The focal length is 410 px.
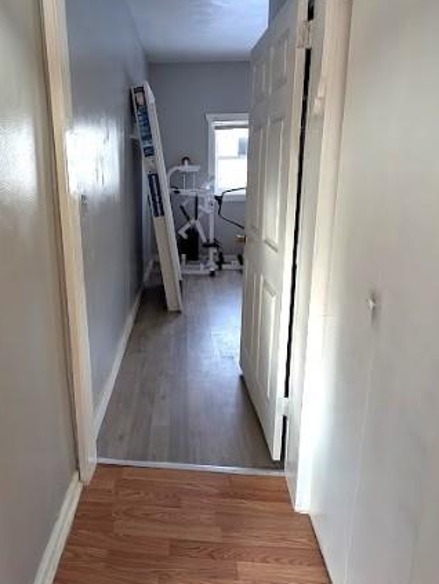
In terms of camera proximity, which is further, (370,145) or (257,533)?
(257,533)

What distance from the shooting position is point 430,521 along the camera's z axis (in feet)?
2.84

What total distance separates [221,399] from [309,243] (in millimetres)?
1362

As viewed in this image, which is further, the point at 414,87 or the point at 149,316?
the point at 149,316

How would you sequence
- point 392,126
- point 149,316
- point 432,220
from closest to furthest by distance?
point 432,220, point 392,126, point 149,316

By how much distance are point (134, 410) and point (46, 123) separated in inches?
66.6

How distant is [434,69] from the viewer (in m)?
0.87

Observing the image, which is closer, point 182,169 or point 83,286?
point 83,286

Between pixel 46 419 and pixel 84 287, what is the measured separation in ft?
1.95

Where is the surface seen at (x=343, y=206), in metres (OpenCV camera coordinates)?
(0.37, -0.28, 1.36)

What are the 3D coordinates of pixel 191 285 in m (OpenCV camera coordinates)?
(-0.37, -0.10, 4.72)

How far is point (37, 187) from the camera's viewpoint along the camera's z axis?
52.3 inches

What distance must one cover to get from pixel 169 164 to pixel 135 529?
14.6ft

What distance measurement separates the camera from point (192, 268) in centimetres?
524

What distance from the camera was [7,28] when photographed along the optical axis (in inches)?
41.7

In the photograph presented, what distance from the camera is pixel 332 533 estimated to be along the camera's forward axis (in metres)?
1.57

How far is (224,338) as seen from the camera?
3437 millimetres

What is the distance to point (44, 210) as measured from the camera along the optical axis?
4.61 feet

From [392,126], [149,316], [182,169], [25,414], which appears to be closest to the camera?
[392,126]

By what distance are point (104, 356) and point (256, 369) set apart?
898 millimetres

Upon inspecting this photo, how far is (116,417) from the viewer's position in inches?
93.5

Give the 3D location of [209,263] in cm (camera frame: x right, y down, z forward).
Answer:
(-18, -39, 519)

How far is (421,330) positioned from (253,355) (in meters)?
1.58
